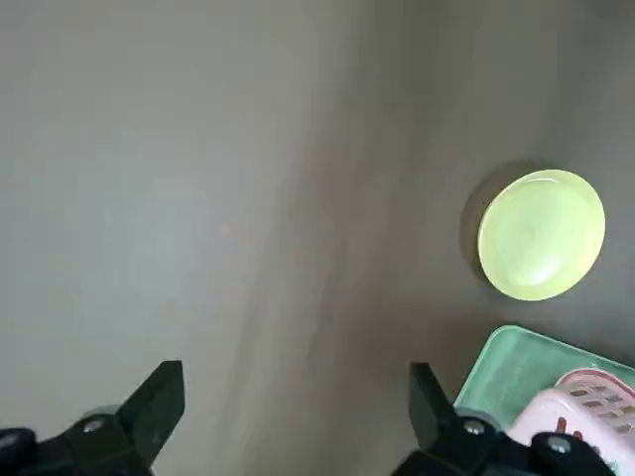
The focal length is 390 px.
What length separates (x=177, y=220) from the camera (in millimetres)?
490

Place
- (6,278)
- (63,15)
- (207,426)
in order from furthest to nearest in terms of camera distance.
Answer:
1. (207,426)
2. (6,278)
3. (63,15)

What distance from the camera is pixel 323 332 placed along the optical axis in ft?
1.79

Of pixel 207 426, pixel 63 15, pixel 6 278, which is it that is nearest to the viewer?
pixel 63 15

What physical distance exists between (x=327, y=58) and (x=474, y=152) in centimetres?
22.6

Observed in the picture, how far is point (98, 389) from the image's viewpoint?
53.2cm

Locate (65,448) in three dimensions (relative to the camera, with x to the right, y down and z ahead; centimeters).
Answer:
(-6.0, 4.9, 9.0)

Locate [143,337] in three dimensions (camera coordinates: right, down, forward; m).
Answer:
(-0.239, 0.128, 0.522)

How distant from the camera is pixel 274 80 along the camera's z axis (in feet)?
1.52

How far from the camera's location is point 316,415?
0.58m

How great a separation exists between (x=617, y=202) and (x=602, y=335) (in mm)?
209

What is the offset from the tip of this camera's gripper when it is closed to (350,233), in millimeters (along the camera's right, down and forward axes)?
(51, -64, 362)

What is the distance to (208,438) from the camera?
1.864 feet

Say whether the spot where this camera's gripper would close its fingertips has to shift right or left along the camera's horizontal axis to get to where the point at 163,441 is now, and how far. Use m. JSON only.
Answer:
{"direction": "left", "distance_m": 0.041}

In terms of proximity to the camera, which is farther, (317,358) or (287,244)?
(317,358)

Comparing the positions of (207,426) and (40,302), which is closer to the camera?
(40,302)

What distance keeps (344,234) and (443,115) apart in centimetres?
19.9

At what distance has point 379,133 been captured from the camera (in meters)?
0.49

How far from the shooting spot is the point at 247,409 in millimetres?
563

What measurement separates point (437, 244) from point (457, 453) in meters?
0.47

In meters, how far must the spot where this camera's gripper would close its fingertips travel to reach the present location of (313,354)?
0.41

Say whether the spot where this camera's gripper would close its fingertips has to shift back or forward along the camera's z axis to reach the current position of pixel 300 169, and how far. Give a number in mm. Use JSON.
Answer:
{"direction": "forward", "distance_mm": 335}

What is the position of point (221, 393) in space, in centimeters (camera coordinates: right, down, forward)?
(-14.0, 21.6, 55.3)

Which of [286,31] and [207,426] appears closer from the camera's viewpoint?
[286,31]

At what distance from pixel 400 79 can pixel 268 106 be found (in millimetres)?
168

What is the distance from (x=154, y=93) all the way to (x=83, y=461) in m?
0.46

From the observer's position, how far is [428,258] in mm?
537
